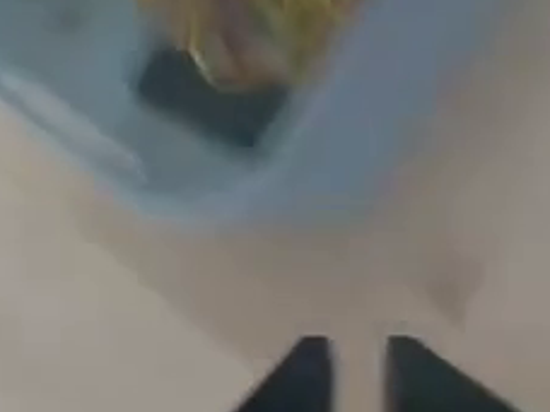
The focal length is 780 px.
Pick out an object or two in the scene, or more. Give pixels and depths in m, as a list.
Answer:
- bin [437, 49]: 0.200 m

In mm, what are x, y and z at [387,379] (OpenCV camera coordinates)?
(31, 48, 215)

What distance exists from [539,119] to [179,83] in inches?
4.27

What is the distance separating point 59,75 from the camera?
0.257m

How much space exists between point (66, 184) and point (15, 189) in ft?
0.073

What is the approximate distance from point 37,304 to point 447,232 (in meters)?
0.144

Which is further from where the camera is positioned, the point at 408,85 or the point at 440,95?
the point at 440,95

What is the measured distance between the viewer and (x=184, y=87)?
246 mm

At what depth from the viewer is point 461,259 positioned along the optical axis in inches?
8.72

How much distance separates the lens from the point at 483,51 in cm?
23.0

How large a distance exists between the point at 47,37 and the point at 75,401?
122 mm

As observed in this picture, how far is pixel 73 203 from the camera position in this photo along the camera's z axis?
275 millimetres

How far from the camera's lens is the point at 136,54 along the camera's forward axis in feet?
0.879

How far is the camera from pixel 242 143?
9.12 inches

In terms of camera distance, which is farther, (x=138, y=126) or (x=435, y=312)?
(x=138, y=126)

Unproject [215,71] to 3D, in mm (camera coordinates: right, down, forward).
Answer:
(-17, -40, 236)

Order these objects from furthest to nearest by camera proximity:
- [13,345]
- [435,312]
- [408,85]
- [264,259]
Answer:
[13,345] → [264,259] → [435,312] → [408,85]

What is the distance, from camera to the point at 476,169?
8.83 inches
